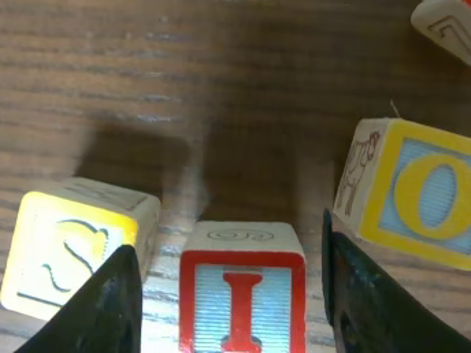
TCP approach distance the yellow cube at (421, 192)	1.5 cm
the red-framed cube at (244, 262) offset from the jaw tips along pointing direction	0.9 cm
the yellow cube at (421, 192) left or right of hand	right
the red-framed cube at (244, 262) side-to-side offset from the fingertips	right 0.6 cm
